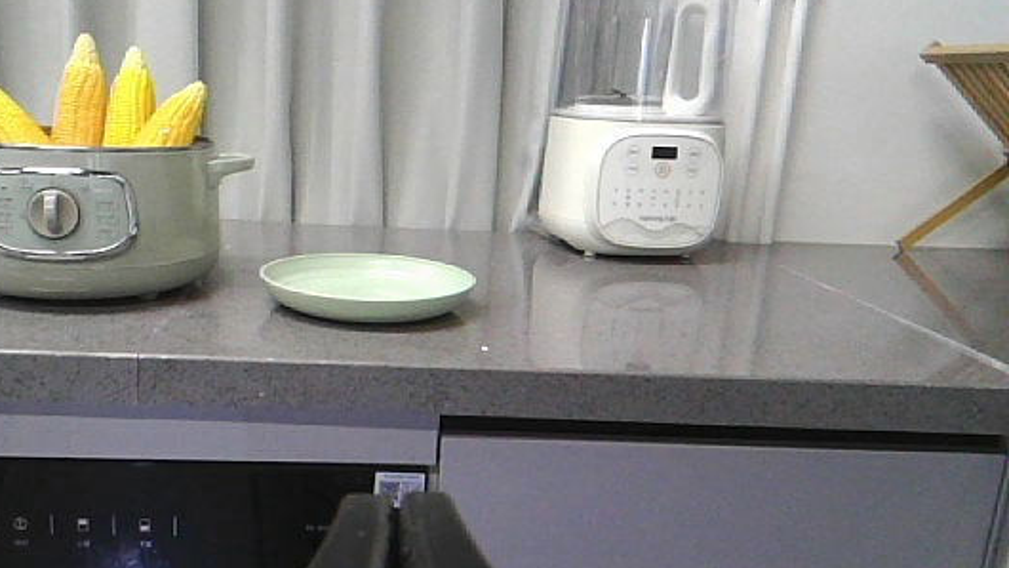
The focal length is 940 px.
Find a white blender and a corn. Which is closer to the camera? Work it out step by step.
White blender: at (634, 109), depth ≈ 113.7 cm
Corn: at (92, 98), depth ≈ 93.2 cm
Comparison: 93.2 < 113.7
Closer: corn
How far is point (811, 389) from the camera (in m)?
0.74
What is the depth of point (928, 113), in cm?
131.9
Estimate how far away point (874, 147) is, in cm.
133.0
